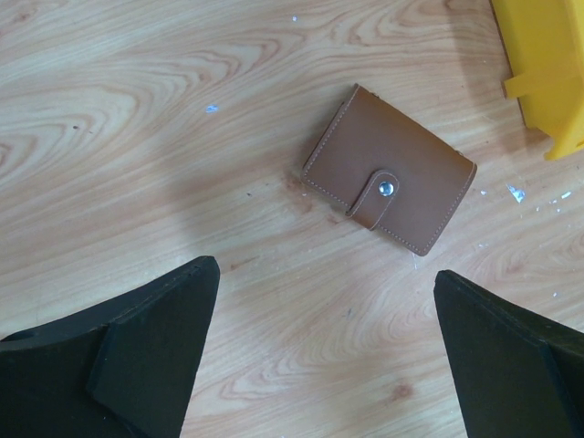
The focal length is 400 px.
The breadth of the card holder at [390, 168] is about 4.1 inches.
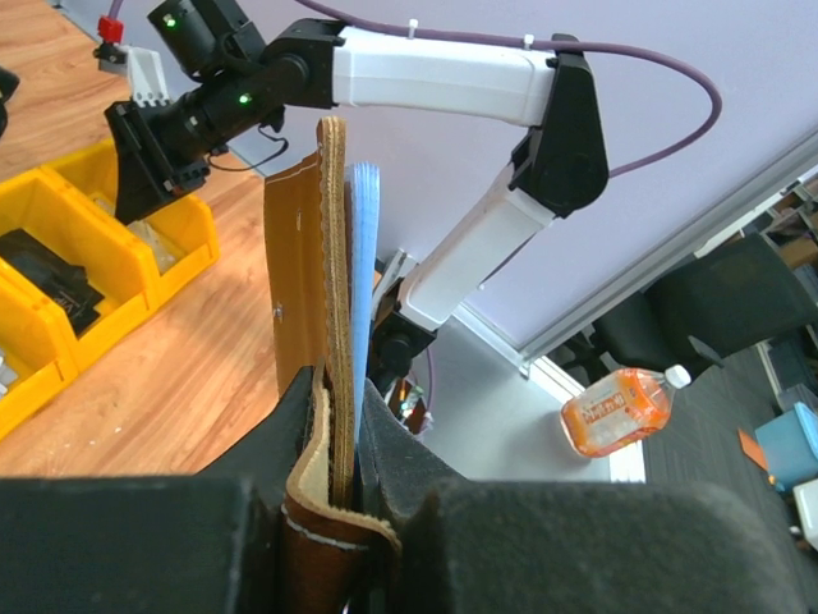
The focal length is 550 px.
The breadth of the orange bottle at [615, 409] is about 4.2 inches.
